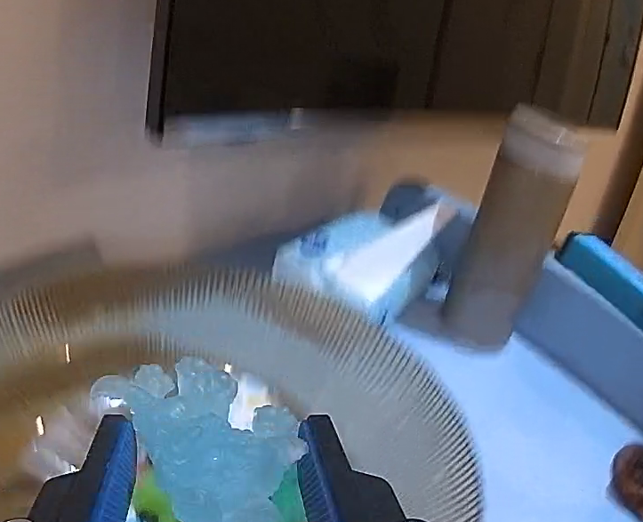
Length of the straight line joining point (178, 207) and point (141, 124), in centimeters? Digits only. 9
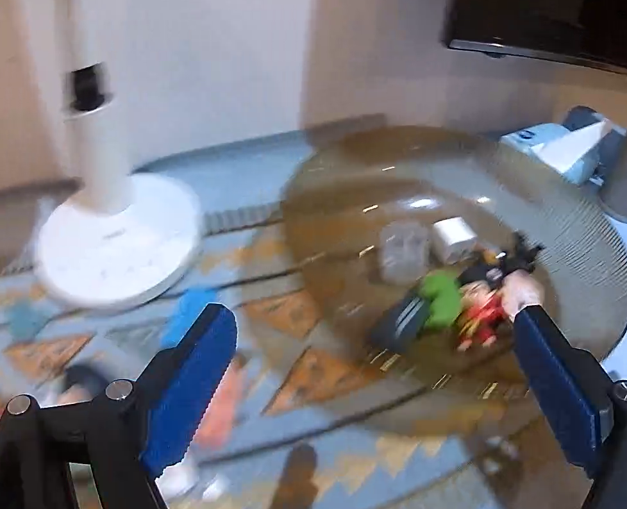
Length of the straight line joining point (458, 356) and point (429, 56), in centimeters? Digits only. 33
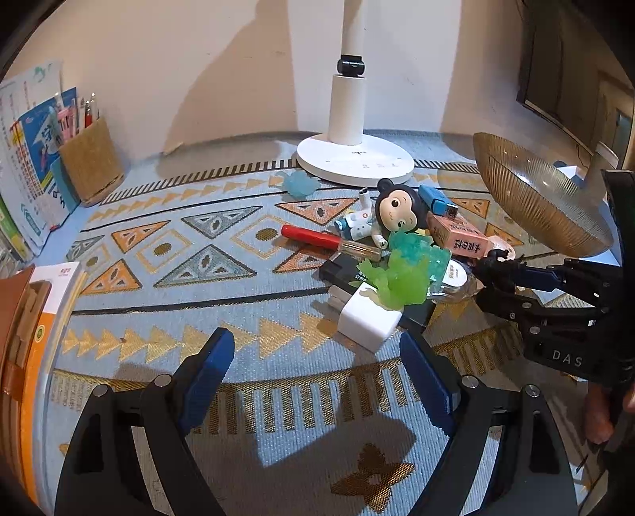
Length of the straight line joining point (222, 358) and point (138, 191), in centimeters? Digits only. 30
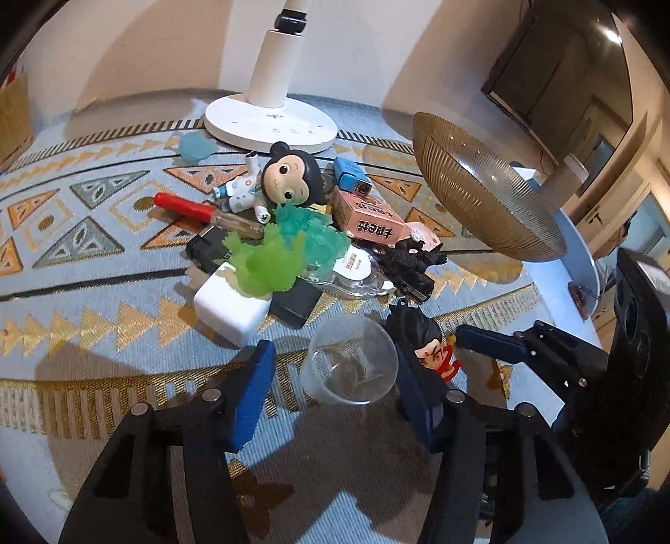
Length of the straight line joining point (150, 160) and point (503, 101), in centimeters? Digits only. 50
